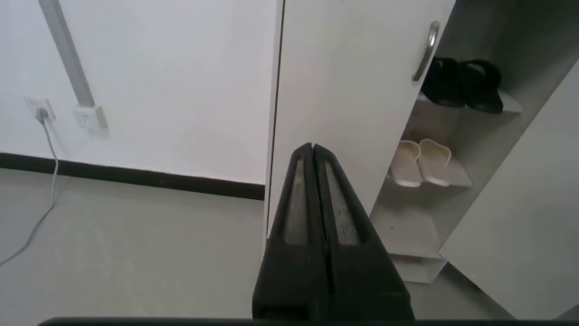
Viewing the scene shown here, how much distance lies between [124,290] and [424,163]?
94.2 cm

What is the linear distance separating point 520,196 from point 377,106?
40.6 centimetres

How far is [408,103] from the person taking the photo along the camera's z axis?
1.893 feet

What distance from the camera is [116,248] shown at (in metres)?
0.98

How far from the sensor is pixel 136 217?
107.4 cm

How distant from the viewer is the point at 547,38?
605mm

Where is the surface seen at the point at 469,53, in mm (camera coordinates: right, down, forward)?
(488, -305, 802)

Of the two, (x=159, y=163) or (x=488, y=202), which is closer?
(x=488, y=202)

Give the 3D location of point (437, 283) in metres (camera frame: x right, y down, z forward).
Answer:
(0.507, 0.398, 1.011)

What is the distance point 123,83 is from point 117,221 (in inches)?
18.92

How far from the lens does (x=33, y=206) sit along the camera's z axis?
1.08m

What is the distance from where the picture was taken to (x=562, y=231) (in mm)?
634

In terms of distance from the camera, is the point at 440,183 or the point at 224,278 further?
the point at 224,278

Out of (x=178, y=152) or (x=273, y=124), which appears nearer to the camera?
(x=273, y=124)

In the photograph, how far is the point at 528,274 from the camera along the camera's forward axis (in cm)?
71.7

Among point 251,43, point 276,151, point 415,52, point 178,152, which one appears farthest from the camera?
point 178,152

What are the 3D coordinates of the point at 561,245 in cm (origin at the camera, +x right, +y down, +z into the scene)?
(59.1, 17.1, 64.5)

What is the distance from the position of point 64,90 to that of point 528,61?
1.28 meters

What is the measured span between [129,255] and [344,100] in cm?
84.3

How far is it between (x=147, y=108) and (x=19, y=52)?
0.39 meters

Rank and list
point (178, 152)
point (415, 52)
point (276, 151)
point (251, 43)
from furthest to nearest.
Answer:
point (178, 152) > point (251, 43) > point (276, 151) > point (415, 52)

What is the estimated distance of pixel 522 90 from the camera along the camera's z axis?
2.155ft

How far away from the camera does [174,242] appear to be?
101.7 cm
